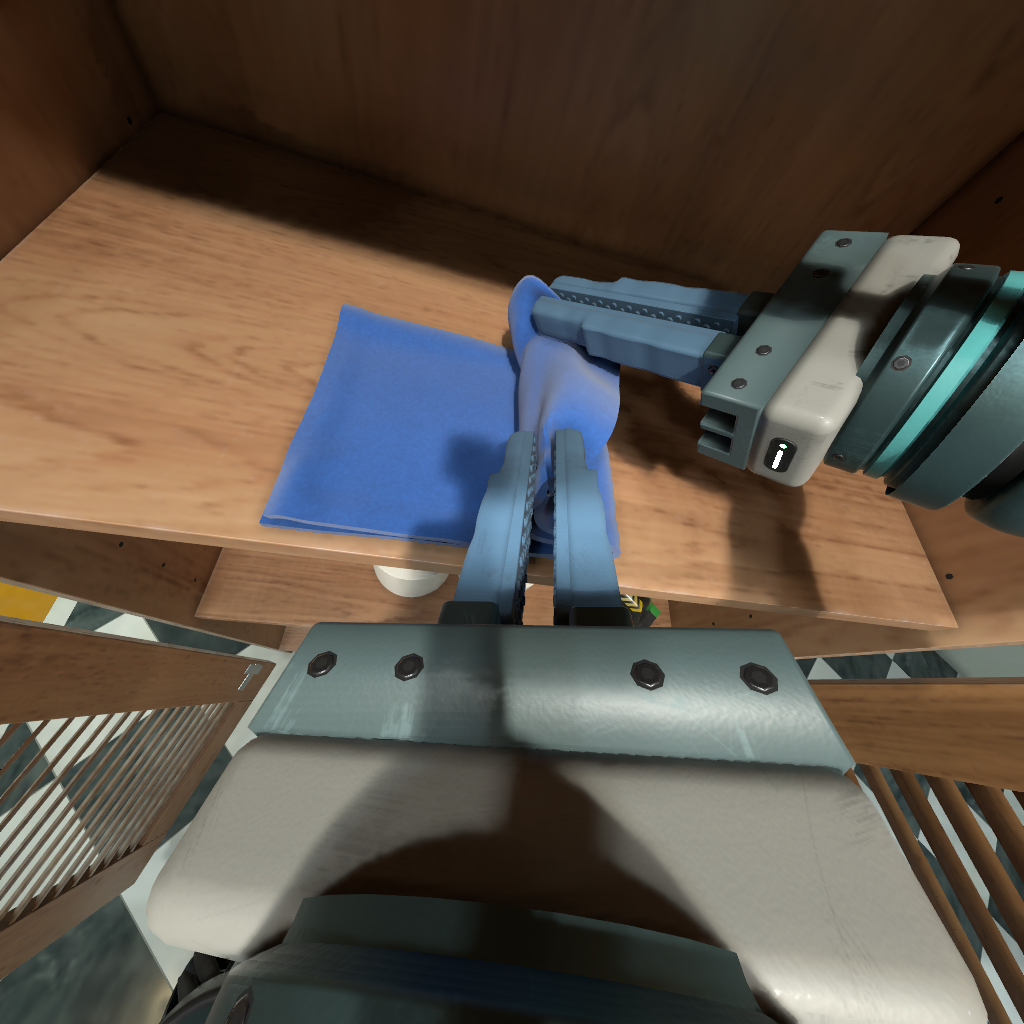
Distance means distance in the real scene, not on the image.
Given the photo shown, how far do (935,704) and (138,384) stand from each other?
58.6 centimetres

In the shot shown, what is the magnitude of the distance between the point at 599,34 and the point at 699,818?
424mm

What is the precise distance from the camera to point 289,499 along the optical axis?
18.3 centimetres

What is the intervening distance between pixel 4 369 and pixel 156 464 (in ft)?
0.307

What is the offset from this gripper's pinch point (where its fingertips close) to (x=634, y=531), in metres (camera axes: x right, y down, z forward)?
(0.066, 0.042, 0.079)

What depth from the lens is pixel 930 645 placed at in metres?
0.293

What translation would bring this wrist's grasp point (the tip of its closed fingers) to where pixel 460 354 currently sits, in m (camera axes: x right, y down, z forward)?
(-0.051, -0.081, 0.093)

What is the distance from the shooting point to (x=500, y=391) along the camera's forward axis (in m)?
0.254

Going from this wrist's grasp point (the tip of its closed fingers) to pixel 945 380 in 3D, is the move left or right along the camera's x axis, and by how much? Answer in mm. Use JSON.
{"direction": "right", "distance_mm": 98}

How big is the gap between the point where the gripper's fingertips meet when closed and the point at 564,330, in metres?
0.073

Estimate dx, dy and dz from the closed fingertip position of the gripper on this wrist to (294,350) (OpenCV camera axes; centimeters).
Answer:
(-15.5, -7.5, 7.3)

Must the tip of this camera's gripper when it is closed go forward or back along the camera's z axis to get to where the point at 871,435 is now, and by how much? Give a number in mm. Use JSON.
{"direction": "back", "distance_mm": 54}

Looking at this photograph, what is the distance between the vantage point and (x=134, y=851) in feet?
1.775

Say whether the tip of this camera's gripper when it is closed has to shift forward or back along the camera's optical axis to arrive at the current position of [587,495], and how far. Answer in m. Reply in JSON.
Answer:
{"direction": "back", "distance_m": 0.052}

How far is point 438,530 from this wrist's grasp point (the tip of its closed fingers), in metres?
0.075

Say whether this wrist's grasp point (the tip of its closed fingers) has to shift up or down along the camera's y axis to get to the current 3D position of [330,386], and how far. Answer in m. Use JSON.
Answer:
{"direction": "up", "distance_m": 0.046}

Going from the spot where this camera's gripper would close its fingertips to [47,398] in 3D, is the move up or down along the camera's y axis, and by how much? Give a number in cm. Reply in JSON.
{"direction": "up", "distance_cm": 3.0}

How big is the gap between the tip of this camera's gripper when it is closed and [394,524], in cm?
9.0

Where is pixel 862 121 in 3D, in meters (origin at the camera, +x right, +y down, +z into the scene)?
(0.271, -0.302, 0.286)

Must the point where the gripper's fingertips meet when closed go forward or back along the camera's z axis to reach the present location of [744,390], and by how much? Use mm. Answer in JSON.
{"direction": "back", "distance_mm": 44}
